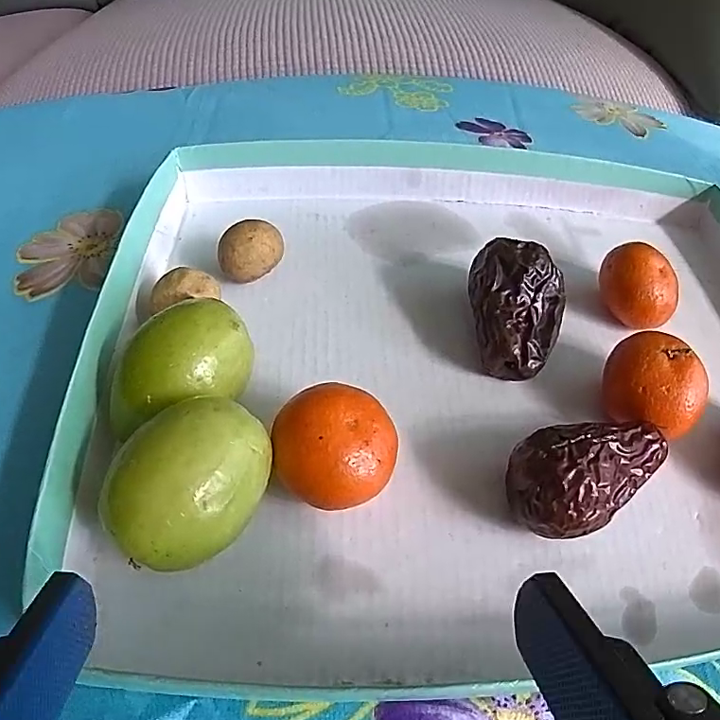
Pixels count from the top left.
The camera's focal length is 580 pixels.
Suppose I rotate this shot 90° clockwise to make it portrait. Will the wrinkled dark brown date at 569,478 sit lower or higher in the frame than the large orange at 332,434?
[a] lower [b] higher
a
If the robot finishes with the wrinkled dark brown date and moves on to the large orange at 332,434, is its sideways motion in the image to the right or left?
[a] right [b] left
b
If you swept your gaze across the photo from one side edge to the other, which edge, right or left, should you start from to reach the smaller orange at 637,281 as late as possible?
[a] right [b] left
b
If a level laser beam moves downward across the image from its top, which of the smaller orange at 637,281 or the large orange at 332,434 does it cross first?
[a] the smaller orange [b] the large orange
a
